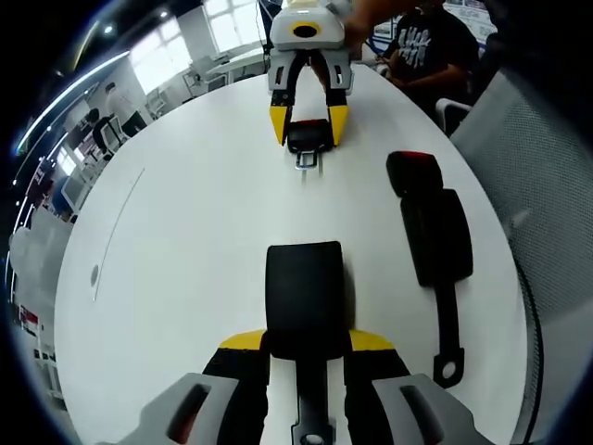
Question: Would you say the surface at (397, 251) or the surface at (300, 273) is farther from the camera?
Answer: The surface at (397, 251)

Question: What distance is the surface at (299, 184) from the camera at?
Answer: Approximately 200mm

Question: Distance of the surface at (164, 150) from the lens?
Answer: Approximately 310mm

Question: In this image, is the surface at (385, 221) over 330mm away from the camera? (Y/N)
Answer: N

